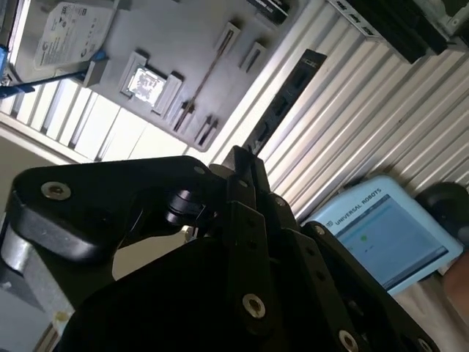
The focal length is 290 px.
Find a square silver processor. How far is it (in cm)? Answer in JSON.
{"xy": [145, 86], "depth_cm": 34.7}
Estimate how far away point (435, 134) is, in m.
0.397
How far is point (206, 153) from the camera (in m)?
0.410
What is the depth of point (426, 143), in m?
0.403
